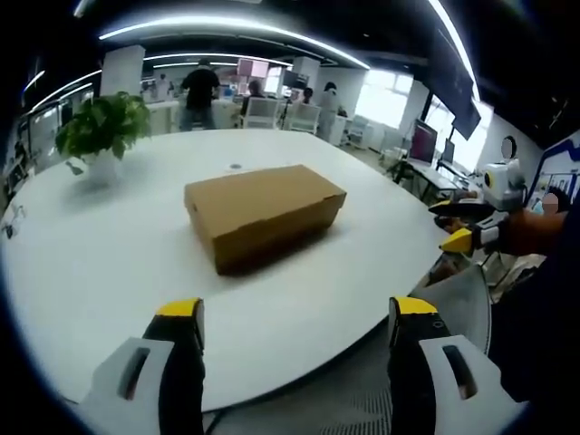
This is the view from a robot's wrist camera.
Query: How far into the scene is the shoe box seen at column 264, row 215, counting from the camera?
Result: 28.9 cm
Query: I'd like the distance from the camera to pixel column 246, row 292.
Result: 27.5 cm
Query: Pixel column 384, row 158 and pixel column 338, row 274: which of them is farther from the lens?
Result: pixel column 384, row 158
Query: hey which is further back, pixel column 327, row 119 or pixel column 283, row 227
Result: pixel column 327, row 119
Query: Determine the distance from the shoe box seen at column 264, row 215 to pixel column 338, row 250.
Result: 19.0 cm
